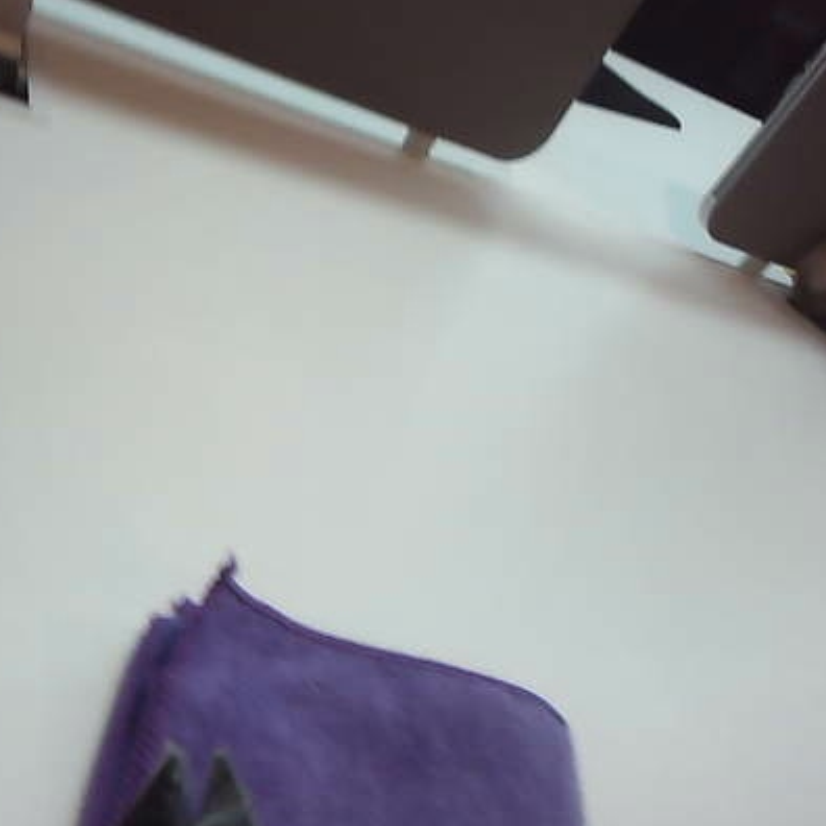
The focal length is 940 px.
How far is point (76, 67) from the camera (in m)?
0.600
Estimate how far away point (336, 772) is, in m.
0.278
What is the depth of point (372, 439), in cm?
44.2
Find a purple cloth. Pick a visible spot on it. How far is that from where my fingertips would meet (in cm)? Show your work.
Where the fingertips would meet: pixel (194, 793), depth ≈ 9.5 cm
Purple cloth: pixel (409, 781), depth ≈ 28.3 cm
Ahead = object depth - fingertip depth = 28.3 - 9.5 = 18.8 cm
Right of the fingertips ≈ 4.6 cm
Down from the fingertips ≈ 7.2 cm
Straight-line distance = √(ahead² + right² + down²) = √(18.8² + 4.6² + 7.2²) = 20.7 cm
